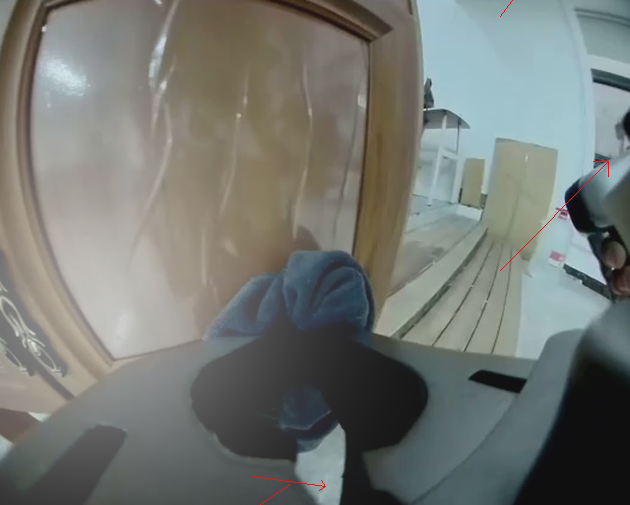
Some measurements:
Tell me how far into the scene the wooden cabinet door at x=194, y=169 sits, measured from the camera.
Around 59 mm.

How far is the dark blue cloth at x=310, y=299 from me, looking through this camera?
Around 101 mm.

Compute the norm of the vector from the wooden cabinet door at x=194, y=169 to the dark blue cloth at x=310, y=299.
Around 85 mm.

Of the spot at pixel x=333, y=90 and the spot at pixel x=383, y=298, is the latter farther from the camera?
Yes.

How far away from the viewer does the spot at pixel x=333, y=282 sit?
Around 104 mm.

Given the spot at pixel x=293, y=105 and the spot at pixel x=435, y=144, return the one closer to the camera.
The spot at pixel x=293, y=105.

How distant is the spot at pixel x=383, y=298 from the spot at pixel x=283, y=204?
Around 146 mm.

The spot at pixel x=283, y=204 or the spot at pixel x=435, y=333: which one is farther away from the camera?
The spot at pixel x=435, y=333.

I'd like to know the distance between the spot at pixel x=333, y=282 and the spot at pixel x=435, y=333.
Around 576 mm.

